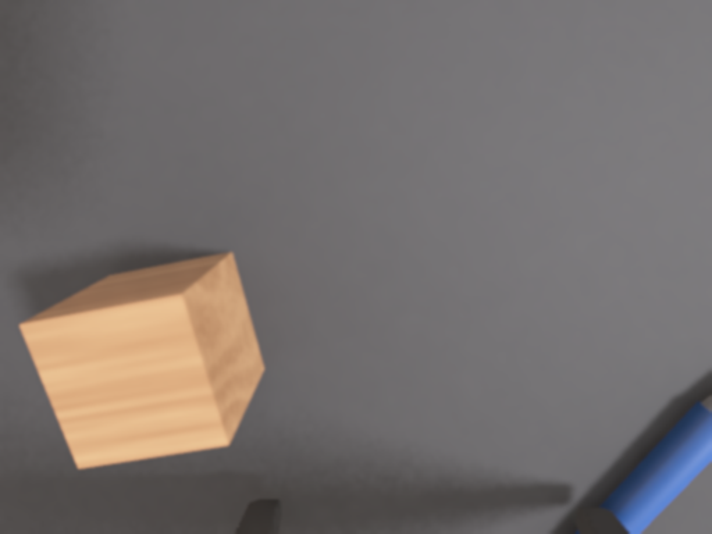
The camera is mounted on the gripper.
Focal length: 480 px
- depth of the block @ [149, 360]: 7.3 centimetres
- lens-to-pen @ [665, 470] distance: 9.6 centimetres
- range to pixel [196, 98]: 8.7 centimetres
